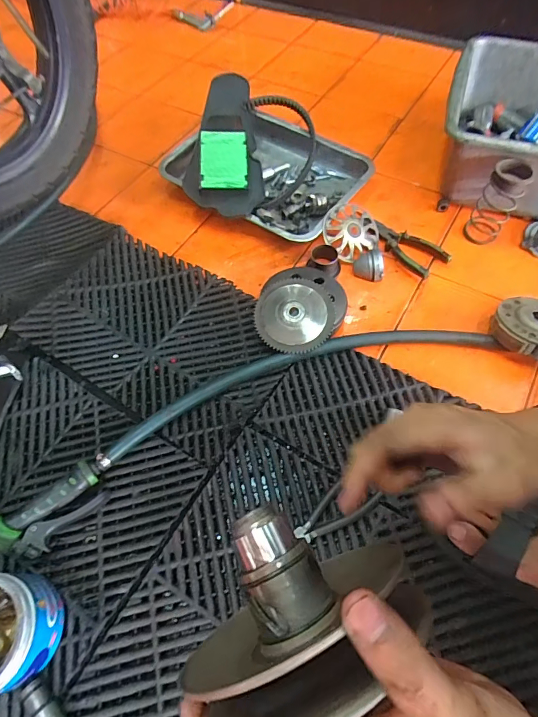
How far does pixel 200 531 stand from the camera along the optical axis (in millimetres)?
479

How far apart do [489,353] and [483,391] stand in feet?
0.186

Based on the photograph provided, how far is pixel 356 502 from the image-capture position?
9.10 inches

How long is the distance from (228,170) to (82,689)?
0.725 meters

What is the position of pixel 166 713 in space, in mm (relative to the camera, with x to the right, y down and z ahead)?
(-102, 351, 392)

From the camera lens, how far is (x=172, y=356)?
0.603m

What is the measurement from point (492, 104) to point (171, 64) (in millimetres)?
763

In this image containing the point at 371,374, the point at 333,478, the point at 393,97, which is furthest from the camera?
the point at 393,97

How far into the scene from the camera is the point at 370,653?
148 mm

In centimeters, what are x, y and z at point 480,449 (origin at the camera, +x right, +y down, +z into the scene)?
(12.7, 5.5, 23.9)

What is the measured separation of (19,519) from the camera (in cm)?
45.3

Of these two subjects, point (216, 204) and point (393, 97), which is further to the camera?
point (393, 97)

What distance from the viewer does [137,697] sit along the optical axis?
15.79 inches

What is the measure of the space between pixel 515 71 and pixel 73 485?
1015 millimetres

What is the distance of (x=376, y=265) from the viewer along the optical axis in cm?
63.8

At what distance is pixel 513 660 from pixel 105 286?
2.352 feet

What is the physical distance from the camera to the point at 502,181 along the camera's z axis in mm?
600

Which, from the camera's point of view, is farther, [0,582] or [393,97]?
[393,97]

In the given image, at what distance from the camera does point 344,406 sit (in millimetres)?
553

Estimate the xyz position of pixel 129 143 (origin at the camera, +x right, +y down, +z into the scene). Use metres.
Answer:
(-0.323, -0.498, 0.922)

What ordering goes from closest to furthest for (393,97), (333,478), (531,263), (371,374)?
(333,478) < (371,374) < (531,263) < (393,97)

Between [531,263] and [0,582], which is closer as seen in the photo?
[0,582]

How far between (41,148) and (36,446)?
1.569ft
